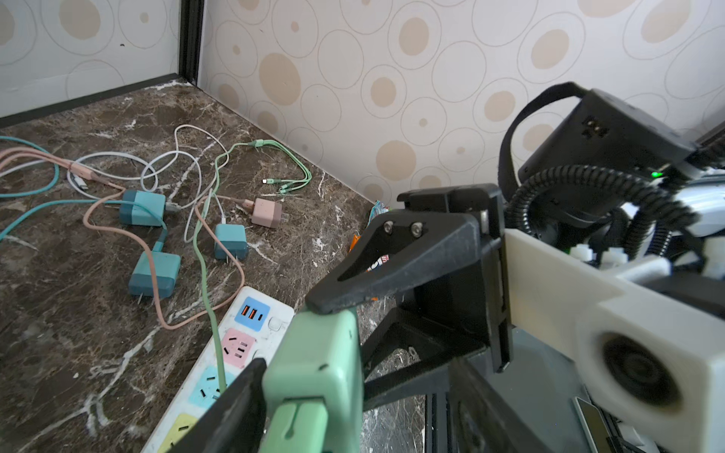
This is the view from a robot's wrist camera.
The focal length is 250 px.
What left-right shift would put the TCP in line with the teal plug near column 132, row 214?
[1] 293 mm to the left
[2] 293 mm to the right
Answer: 1
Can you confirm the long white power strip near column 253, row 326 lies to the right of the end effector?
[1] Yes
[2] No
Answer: 2
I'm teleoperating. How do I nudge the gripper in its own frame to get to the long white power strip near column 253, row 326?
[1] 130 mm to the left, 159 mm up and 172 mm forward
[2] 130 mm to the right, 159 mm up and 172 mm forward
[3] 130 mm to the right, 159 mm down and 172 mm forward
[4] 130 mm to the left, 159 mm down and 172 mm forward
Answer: 4
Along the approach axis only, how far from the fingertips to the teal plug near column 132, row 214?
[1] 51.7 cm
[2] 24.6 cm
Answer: 2
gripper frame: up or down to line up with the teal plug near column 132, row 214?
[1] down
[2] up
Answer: 1
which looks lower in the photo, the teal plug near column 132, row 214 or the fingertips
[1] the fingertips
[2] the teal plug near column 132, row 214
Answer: 1
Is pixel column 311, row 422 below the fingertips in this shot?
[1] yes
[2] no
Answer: 1
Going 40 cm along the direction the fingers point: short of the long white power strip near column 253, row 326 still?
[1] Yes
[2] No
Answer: 2
